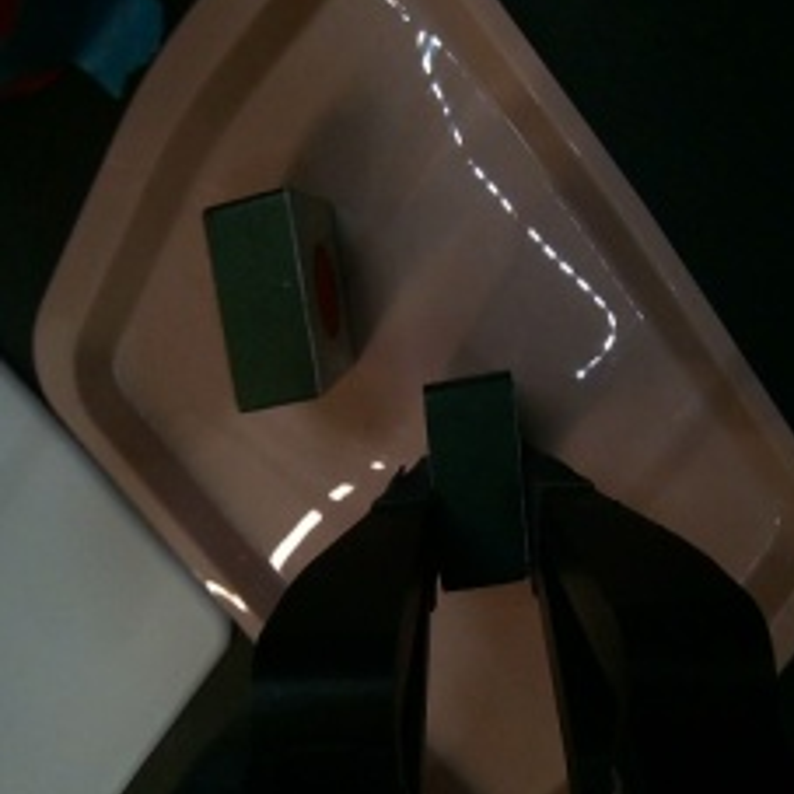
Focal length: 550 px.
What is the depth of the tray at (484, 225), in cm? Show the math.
Actual size ≈ 15.3 cm
Edge pixels: (178, 552), (645, 214)
Size in the image = √((645 - 178)² + (552 - 214)²) = 576 px
Distance from the camera = focal length × actual size / size in the image = 550 × 15.3 / 576 = 14.6 cm
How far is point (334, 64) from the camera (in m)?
0.15
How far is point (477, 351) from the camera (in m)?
0.16
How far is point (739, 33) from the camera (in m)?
0.15
